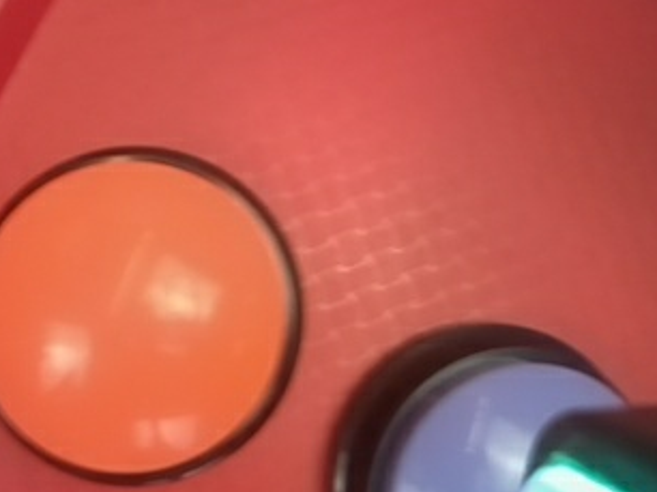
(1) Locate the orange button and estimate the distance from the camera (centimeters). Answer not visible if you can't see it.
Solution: (134, 314), 15.3 centimeters
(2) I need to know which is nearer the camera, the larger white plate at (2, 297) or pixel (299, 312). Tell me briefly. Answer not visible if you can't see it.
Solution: not visible
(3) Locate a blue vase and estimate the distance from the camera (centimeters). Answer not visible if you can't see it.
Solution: not visible
